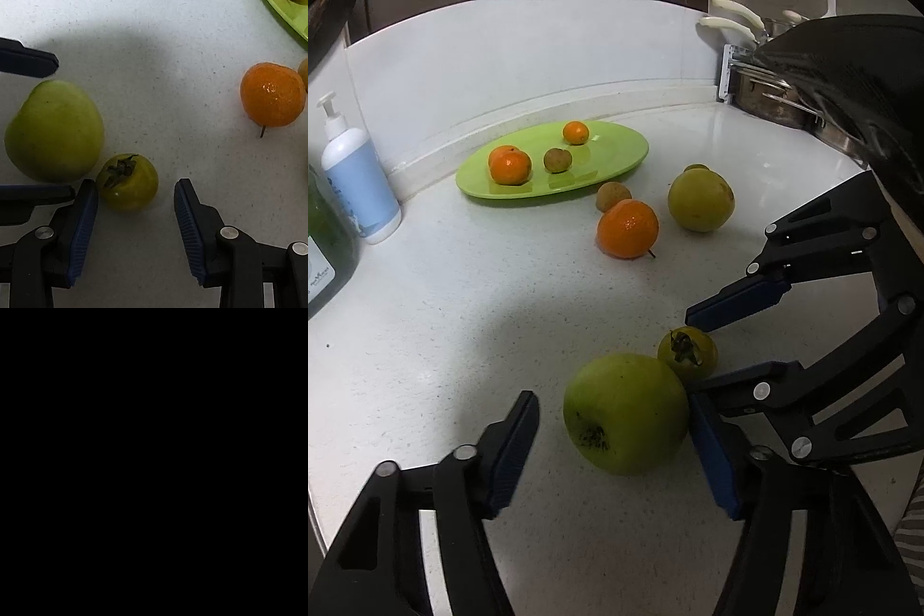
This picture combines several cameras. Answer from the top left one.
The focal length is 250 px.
5 cm wide hole, the small green persimmon located at 129,182 pass or not
Reply YES or NO.
=> YES.
